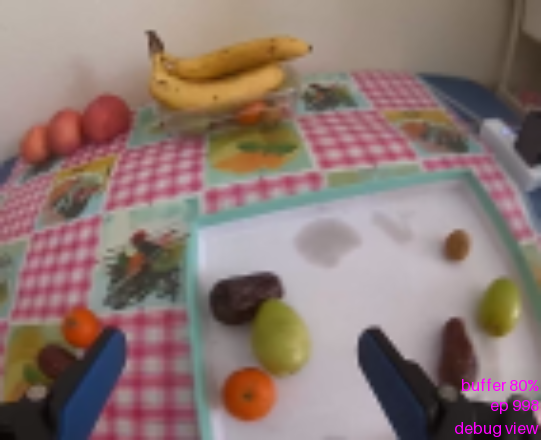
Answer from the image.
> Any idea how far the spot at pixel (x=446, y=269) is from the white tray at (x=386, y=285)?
about 61 mm
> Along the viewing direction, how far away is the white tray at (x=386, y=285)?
about 222 mm
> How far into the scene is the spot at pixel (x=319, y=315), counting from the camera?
about 212 mm
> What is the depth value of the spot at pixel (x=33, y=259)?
about 269 mm
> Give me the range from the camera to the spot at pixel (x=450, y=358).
about 157 mm
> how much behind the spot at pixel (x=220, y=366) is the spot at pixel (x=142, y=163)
about 149 mm
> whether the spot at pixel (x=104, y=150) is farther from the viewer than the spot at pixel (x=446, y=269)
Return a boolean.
true
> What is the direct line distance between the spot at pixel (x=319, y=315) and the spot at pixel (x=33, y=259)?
about 325 mm
